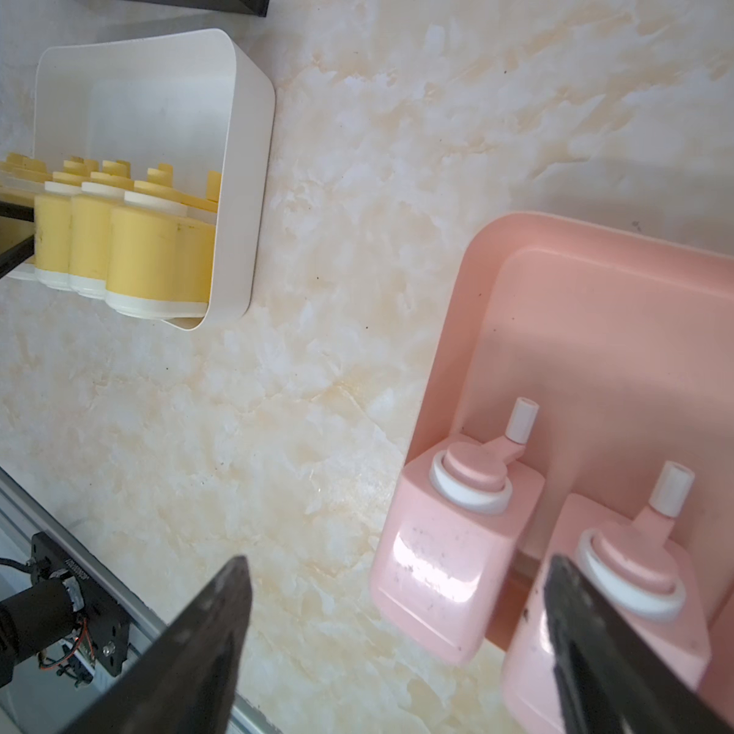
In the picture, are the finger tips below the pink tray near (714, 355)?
Yes.
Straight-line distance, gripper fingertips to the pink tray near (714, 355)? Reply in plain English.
Estimated at 6.7 inches.
